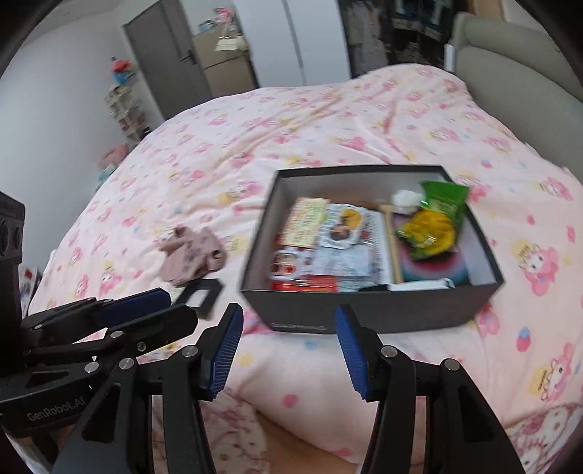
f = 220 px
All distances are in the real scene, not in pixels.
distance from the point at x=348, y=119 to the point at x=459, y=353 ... 700 millimeters.
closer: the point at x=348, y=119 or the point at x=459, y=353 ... The point at x=459, y=353.
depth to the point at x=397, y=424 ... 42 millimeters.
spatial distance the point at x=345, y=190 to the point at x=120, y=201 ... 775 millimeters.
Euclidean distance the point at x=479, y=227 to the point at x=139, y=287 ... 590 millimeters.
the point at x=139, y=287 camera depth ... 389 millimeters.
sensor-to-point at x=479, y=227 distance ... 206 millimeters.
